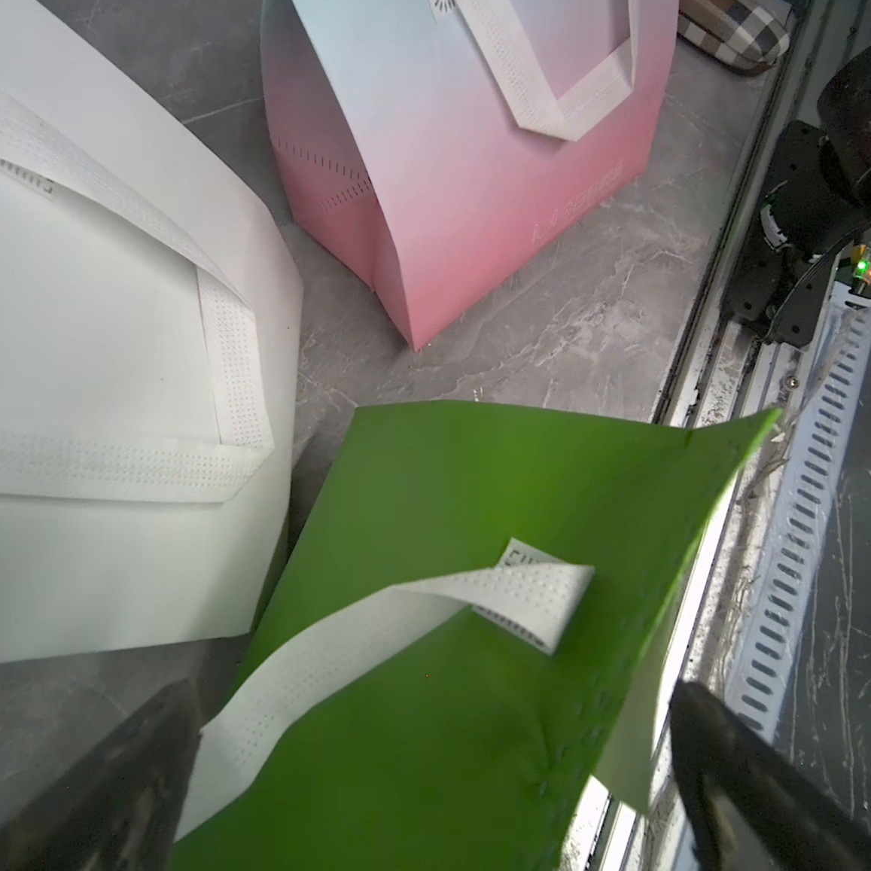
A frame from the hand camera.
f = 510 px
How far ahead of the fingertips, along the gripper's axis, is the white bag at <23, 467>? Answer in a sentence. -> Moving straight along its axis, the tool tip reaches the level of the white bag at <23, 467> after 9.1 cm.
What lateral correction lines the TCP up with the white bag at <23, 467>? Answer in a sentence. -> The left-right offset of the white bag at <23, 467> with respect to the end effector is 14.8 cm to the left.
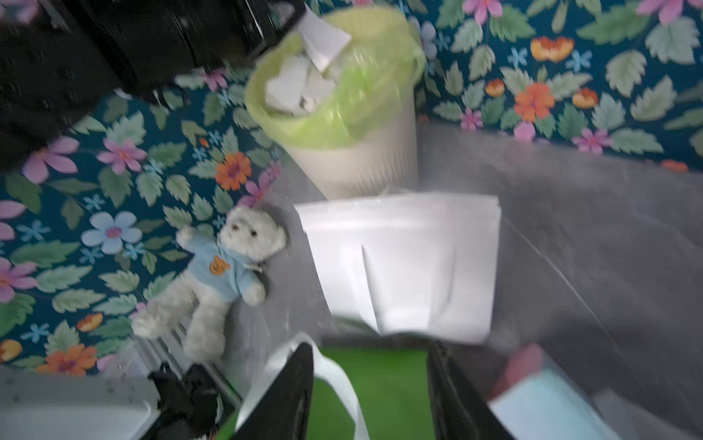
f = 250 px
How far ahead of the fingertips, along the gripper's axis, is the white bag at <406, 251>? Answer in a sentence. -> Moving straight along its axis, the tool tip reaches the level of the white bag at <406, 251> after 17.6 cm.
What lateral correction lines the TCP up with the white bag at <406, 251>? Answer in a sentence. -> The left-right offset of the white bag at <406, 251> with respect to the end effector is 4.9 cm to the right.
